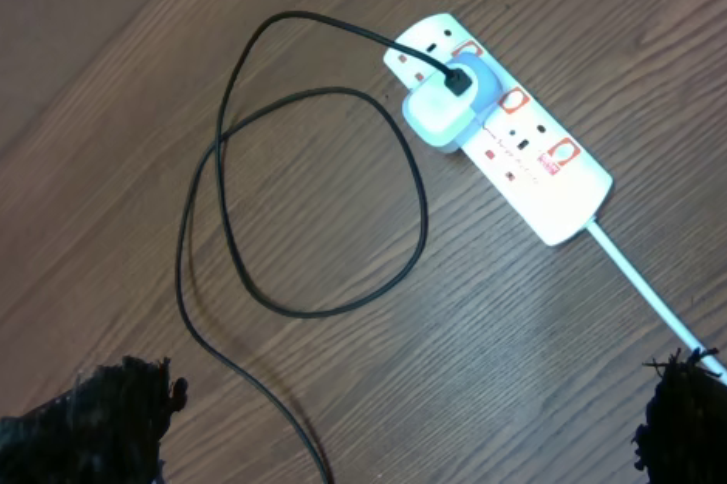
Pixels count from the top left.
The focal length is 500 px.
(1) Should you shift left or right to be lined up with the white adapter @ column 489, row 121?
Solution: right
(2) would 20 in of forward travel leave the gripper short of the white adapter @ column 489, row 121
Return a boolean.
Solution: false
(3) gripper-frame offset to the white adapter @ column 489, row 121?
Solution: 2.1 in right, 1.1 in down, 11.5 in forward
